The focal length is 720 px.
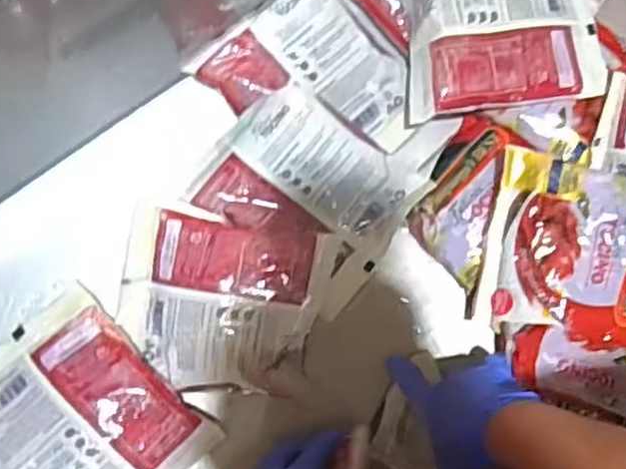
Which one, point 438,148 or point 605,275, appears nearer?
point 605,275

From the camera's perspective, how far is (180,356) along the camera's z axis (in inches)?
23.35

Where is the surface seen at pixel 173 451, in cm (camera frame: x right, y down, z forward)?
(-10.6, 17.0, 57.8)

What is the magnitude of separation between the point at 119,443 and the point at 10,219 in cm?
20.2

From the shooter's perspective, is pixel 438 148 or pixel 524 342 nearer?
pixel 524 342

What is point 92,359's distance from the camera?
58.6 cm

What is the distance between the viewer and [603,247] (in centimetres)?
55.3

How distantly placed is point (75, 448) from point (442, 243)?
327 millimetres

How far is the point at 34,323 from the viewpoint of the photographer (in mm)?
604

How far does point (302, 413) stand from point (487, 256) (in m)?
0.202

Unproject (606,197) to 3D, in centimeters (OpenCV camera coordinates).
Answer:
(23.9, -3.1, 55.6)

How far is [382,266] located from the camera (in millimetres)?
618

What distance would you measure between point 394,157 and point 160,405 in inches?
10.75

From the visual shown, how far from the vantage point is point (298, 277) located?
0.587 meters

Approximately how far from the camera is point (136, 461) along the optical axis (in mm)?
574

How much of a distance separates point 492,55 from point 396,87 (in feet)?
0.288

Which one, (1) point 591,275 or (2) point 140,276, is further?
(2) point 140,276

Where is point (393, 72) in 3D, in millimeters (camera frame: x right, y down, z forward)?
(71, -138, 617)

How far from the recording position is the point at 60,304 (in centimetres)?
60.8

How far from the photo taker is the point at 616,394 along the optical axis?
0.551m

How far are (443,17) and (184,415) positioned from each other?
0.378 m
